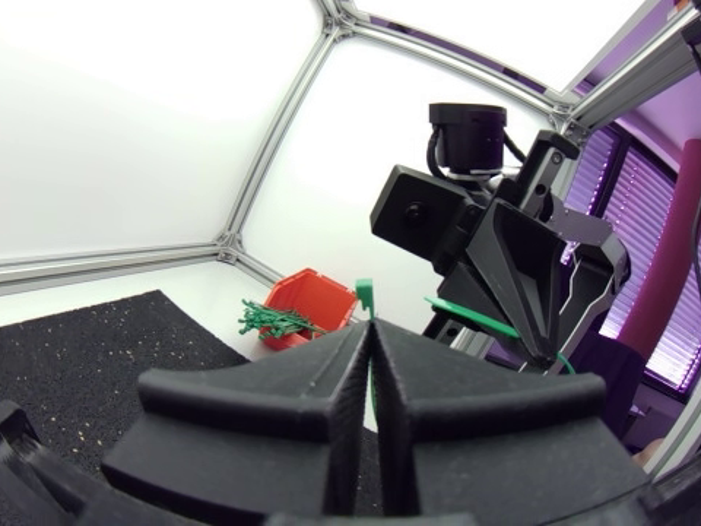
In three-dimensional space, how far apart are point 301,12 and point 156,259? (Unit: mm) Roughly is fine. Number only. 688
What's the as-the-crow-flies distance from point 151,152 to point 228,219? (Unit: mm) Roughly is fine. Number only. 382
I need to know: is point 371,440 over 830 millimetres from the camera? no
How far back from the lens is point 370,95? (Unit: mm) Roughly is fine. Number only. 805
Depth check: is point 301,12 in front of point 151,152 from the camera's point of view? no
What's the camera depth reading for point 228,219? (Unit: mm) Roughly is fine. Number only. 900
